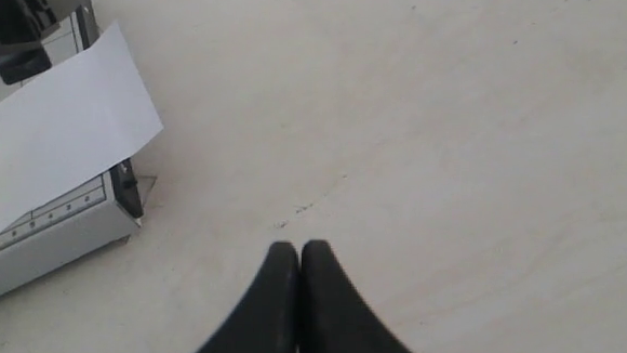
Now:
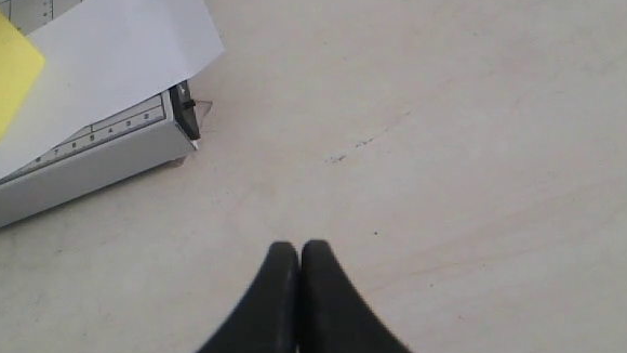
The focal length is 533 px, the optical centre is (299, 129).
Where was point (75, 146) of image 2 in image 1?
[15, 235]
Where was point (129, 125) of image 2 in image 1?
[69, 208]
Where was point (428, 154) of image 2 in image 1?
[365, 215]
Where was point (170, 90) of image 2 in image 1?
[110, 170]
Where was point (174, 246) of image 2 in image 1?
[120, 329]
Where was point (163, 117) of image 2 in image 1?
[104, 198]
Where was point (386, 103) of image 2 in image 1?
[323, 168]
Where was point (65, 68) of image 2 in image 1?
[5, 155]
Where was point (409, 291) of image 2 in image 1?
out of view
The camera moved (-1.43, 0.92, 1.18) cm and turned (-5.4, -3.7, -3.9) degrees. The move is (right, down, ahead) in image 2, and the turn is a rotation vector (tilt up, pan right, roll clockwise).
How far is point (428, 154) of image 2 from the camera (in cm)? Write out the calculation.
In image 1: (365, 215)
Lens distortion: small
With the camera's turn undone = (365, 215) rotated by (5.4, 3.7, 3.9) degrees = (395, 170)
Parallax in x = 395 - 428 = -33 px
Pixels from centre = 395 - 299 = 96 px
Depth = (focal length × move right - pixels from centre × move ahead) / parallax = (533 × (-1.43) - 96 × 1.18) / (-33) = (-762.19 - 113.28) / (-33) = -875.47 / (-33) = 26.5 cm
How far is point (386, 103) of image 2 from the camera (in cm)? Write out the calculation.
In image 1: (323, 168)
Lens distortion: small
With the camera's turn undone = (323, 168) rotated by (5.4, 3.7, 3.9) degrees = (357, 121)
Parallax in x = 357 - 386 = -29 px
Pixels from centre = 357 - 299 = 58 px
Depth = (focal length × move right - pixels from centre × move ahead) / parallax = (533 × (-1.43) - 58 × 1.18) / (-29) = (-762.19 - 68.44) / (-29) = -830.63 / (-29) = 28.6 cm
